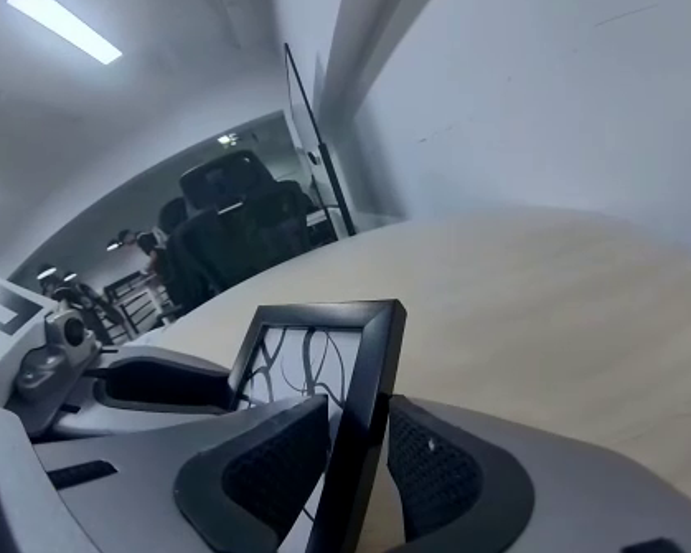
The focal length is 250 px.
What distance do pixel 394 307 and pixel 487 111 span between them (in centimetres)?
61.7

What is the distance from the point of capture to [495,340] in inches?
7.63

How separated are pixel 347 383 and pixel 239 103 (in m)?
3.31

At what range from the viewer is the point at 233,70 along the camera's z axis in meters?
2.25

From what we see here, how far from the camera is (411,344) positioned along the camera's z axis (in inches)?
9.28

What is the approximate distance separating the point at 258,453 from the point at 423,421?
0.186 feet

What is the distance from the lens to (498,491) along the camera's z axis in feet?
0.14

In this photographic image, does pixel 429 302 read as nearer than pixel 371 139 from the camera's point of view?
Yes

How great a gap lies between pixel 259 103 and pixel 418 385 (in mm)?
3249

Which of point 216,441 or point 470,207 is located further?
point 470,207

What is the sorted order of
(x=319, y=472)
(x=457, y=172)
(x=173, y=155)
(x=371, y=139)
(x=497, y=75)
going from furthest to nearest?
1. (x=173, y=155)
2. (x=371, y=139)
3. (x=457, y=172)
4. (x=497, y=75)
5. (x=319, y=472)

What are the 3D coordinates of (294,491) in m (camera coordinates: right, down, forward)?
(-0.020, 0.083, 0.078)

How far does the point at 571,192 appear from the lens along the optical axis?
0.36 m

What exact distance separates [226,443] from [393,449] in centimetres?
6.7

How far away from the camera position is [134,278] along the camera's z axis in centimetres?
342.5

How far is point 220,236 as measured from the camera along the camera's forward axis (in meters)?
0.84

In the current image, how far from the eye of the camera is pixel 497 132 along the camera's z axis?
477 millimetres

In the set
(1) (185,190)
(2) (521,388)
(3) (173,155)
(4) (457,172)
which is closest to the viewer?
(2) (521,388)

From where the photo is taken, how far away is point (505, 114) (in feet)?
1.41

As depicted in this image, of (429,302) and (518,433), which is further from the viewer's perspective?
(429,302)

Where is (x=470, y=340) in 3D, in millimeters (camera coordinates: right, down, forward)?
(112, 58, 206)

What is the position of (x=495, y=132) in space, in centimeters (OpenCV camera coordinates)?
(34.7, -33.3, 48.2)

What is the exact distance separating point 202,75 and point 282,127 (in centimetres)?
118.1
